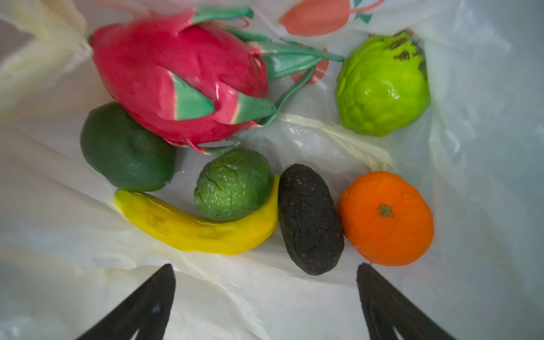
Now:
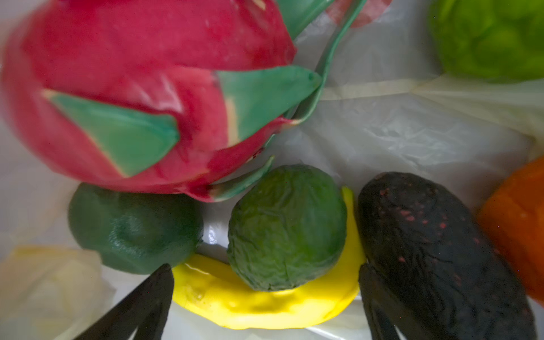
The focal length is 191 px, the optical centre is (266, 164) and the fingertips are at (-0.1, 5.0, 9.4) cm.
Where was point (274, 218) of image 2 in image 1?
[232, 170]
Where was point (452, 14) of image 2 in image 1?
[342, 94]
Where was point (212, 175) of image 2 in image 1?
[208, 137]
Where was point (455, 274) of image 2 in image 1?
[312, 212]
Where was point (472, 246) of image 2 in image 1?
[323, 200]
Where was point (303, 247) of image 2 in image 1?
[244, 188]
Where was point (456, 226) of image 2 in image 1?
[318, 190]
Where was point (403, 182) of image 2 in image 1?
[302, 167]
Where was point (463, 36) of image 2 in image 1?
[345, 106]
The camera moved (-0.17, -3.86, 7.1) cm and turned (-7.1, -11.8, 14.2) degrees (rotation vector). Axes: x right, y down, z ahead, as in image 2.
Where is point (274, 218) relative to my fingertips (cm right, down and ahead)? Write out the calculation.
In image 1: (232, 170)
Lens distortion: small
Without the rotation = (232, 170) rotated by (7.1, 11.8, -14.2) degrees = (271, 150)
Disparity in y = 150 - 218 = -68 px
Pixels from centre = 150 - 164 = -14 px
Depth = (focal length * move down - pixels from centre * move ahead) / disparity = (191 * (-3.86) - (-14) * 7.1) / (-68) = (-737.26 - (-99.4)) / (-68) = -637.86 / (-68) = 9.4 cm
Right of the camera: about 0.4 cm
Down from the camera: about 2.5 cm
Offset = (right, down, depth) - fingertips = (0.4, 2.5, 9.4) - (-0.1, 5.0, 9.4) = (0.5, -2.5, 0.0) cm
Between the fingers? no
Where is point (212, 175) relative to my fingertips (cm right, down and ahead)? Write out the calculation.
In image 1: (208, 137)
Lens distortion: small
Without the rotation = (208, 137) rotated by (7.1, 11.8, -14.2) degrees = (240, 124)
Disparity in y = 124 - 175 = -51 px
Pixels from centre = 124 - 164 = -40 px
Depth = (focal length * move down - pixels from centre * move ahead) / disparity = (191 * (-3.86) - (-40) * 7.1) / (-51) = (-737.26 - (-284)) / (-51) = -453.26 / (-51) = 8.9 cm
Right of the camera = (x - centre x) * depth / focal length = (212 - 266) * 8.9 / 191 = -2.5 cm
Down from the camera = (y - centre y) * depth / focal length = (175 - 164) * 8.9 / 191 = 0.5 cm
Offset = (right, down, depth) - fingertips = (-2.5, 0.5, 8.9) - (-0.1, 5.0, 9.4) = (-2.4, -4.5, -0.5) cm
Between the fingers? no
